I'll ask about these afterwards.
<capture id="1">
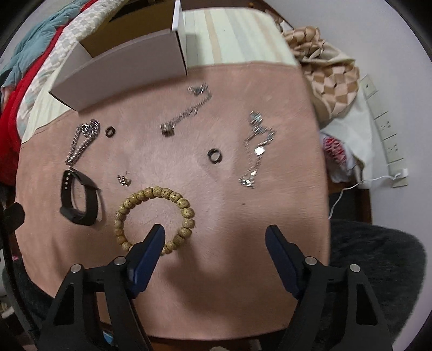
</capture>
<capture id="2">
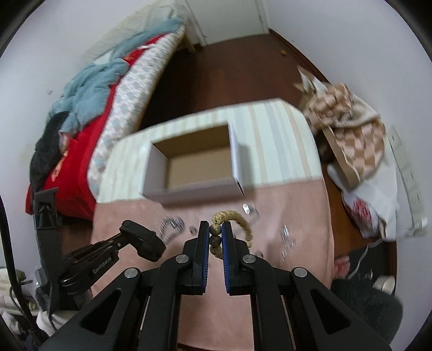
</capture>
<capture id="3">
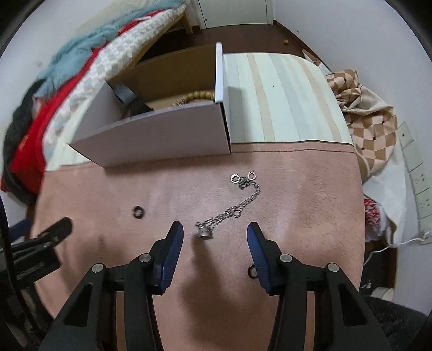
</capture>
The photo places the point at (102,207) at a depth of 17.3 cm.
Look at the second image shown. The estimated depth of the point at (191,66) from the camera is 141.3 cm.
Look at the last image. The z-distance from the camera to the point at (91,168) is 20.2 cm.
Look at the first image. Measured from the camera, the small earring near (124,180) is 15.2 cm away.
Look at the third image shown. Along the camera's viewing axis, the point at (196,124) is 12.2 cm out.
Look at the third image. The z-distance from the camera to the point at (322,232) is 12.2 cm.
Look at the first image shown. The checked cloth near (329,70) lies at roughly 39.7 cm from the camera.
